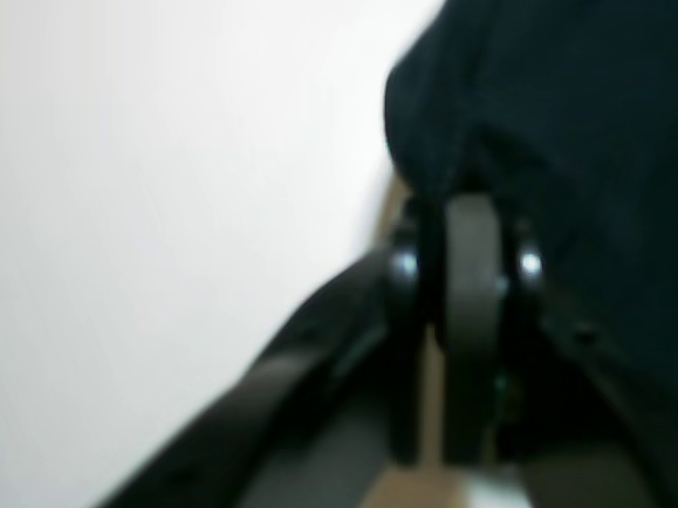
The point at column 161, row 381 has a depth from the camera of 0.15 meters.
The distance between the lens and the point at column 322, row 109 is 0.17 meters.
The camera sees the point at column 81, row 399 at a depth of 0.16 meters.
